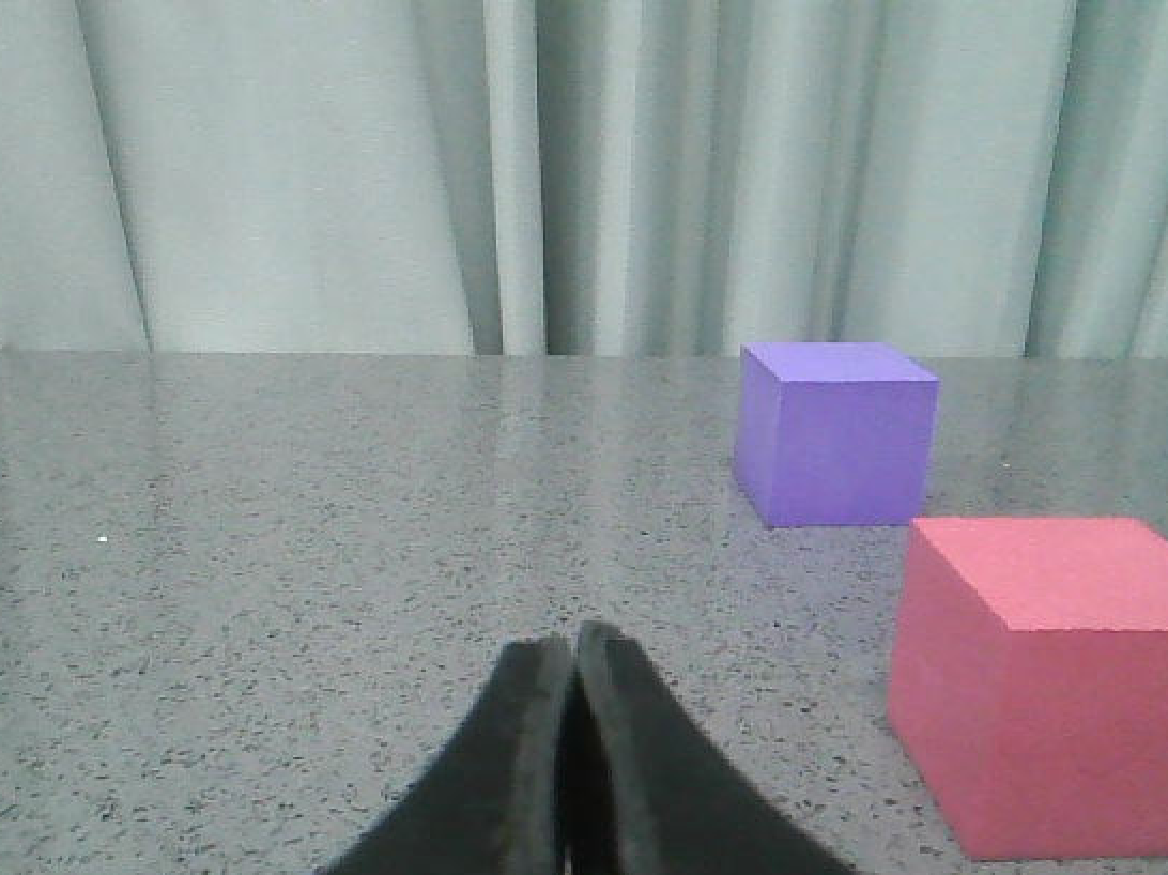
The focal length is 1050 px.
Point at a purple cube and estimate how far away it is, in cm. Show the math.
Pixel: (835, 422)
Edges: (739, 434), (931, 434)
Size in pixels = 931 - 739 = 192 px
Actual size ~ 7.8 cm
Depth = focal length * actual size / size in pixels = 1050 * 7.8 / 192 = 42.7 cm
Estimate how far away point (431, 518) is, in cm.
41.2
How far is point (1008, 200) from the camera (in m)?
0.642
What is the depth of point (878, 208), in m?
0.667
